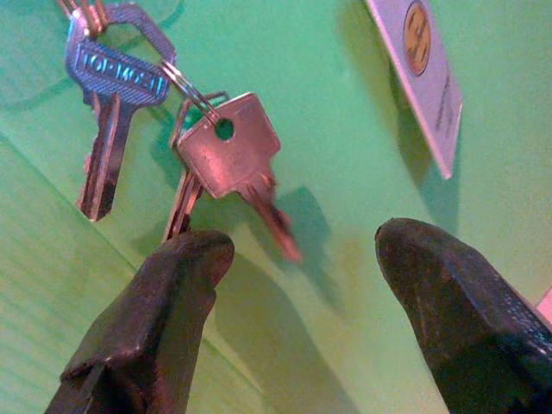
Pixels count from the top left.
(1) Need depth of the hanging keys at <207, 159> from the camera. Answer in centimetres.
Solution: I'd say 9.7 cm.
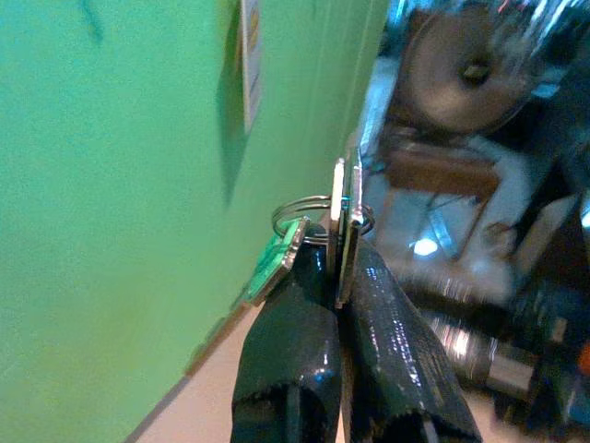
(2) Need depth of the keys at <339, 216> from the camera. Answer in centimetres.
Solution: I'd say 7.3 cm.
